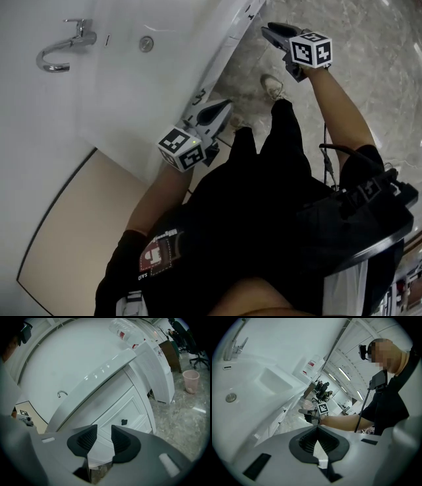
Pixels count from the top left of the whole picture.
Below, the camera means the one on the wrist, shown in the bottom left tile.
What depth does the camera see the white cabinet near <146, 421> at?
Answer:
0.277 m
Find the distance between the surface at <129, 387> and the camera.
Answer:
0.212 m
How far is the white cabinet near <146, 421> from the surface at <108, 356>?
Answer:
0.880 m
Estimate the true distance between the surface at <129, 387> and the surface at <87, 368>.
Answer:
0.616 m
